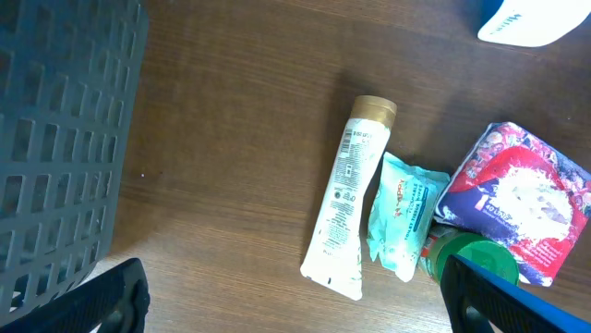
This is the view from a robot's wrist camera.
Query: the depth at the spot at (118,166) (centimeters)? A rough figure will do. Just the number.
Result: 34
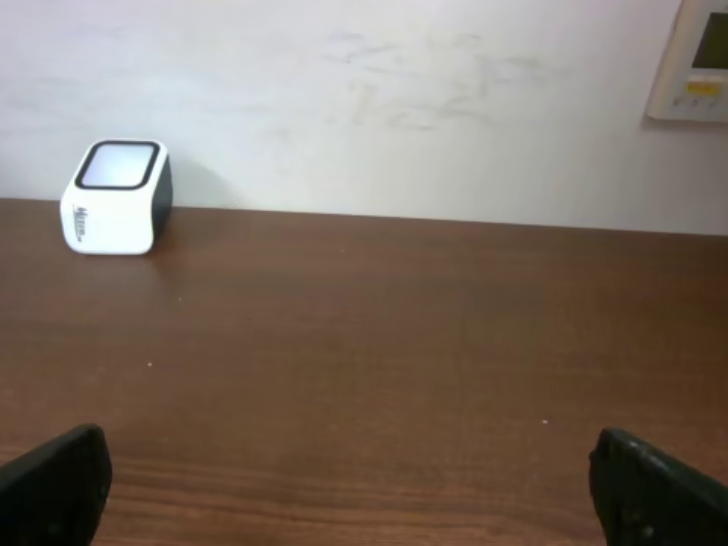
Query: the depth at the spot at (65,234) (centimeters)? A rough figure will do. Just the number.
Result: 49
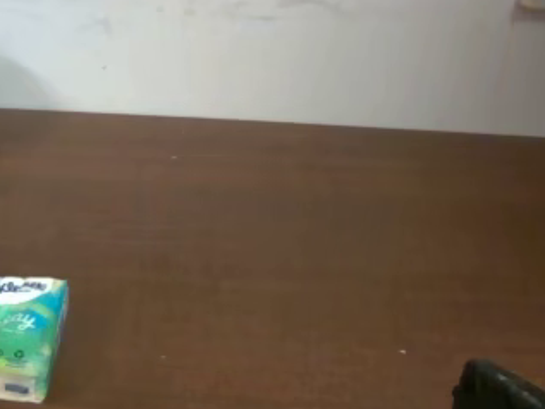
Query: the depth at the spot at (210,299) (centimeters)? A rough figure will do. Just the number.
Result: 37
